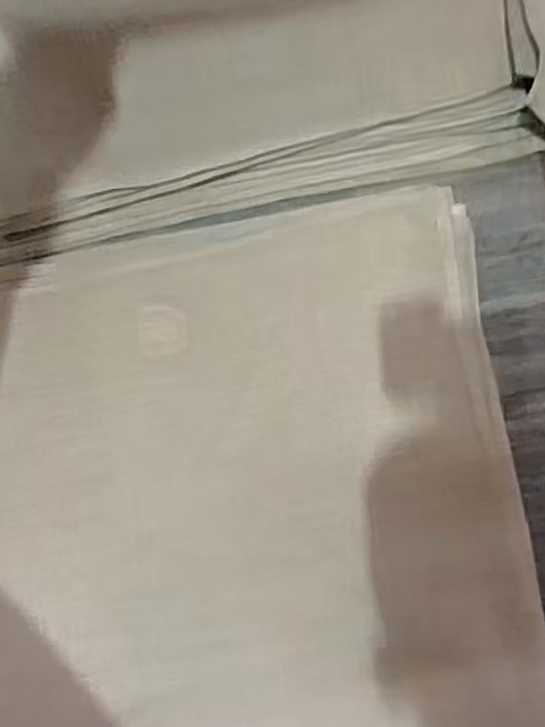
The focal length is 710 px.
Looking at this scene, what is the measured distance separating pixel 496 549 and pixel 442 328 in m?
0.150

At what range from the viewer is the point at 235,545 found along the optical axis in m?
0.490

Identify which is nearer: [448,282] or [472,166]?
[448,282]

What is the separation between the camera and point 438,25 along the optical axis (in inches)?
20.77

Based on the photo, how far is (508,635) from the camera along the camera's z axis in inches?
18.52

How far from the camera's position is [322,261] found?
49.4 cm

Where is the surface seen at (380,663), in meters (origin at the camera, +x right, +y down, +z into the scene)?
(0.070, 0.198, 0.469)

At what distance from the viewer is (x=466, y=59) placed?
522 millimetres

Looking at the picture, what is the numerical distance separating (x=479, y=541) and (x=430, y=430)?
79 mm

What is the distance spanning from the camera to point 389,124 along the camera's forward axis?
20.63 inches

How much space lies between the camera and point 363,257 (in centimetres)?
49.1

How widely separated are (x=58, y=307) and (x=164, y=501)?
0.500ft

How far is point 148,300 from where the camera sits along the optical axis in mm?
489

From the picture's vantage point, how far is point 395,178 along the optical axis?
0.539m

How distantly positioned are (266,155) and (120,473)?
0.821ft

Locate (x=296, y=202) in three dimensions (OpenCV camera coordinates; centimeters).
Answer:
(1.6, -11.7, 53.3)

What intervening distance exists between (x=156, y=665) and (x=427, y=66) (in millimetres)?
457

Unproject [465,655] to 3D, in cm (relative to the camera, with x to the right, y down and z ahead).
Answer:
(12.4, 19.0, 46.7)

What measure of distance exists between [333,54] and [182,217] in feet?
0.511

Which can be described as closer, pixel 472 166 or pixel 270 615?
pixel 270 615

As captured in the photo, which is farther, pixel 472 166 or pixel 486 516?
pixel 472 166
